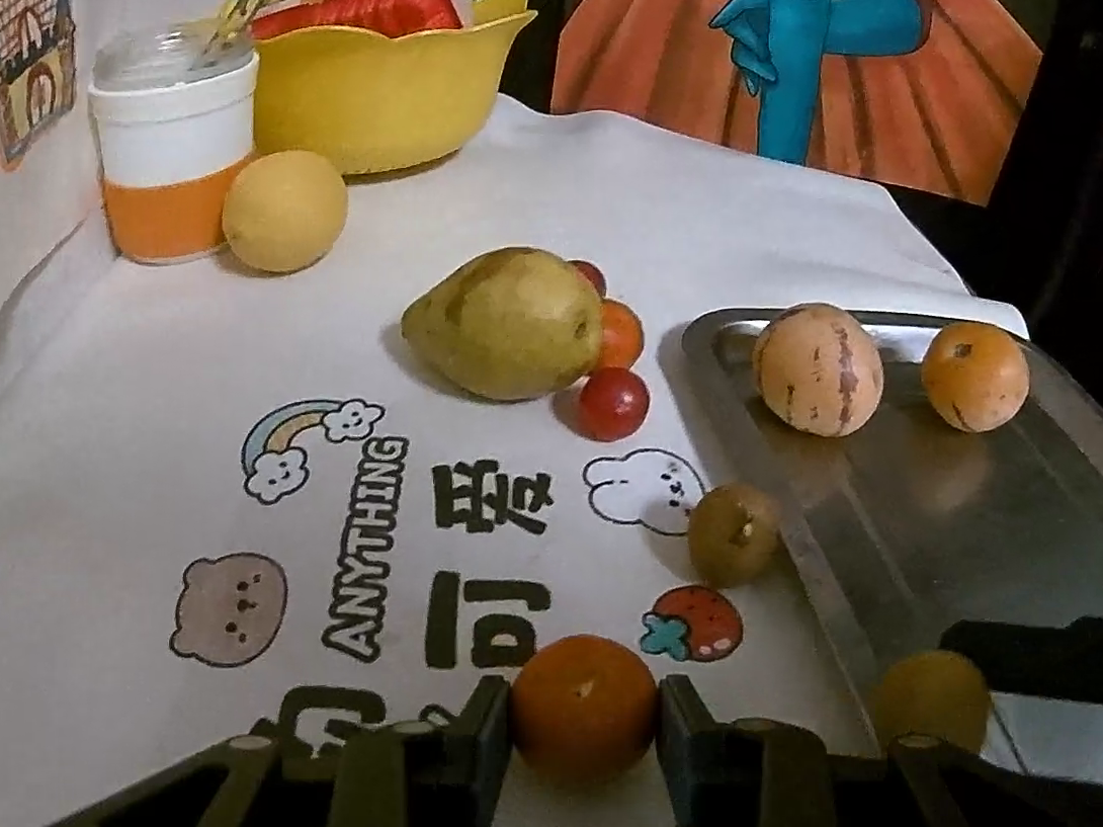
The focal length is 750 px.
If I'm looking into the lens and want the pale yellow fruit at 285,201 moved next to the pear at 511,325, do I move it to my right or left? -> left
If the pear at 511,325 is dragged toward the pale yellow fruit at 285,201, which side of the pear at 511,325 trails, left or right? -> right
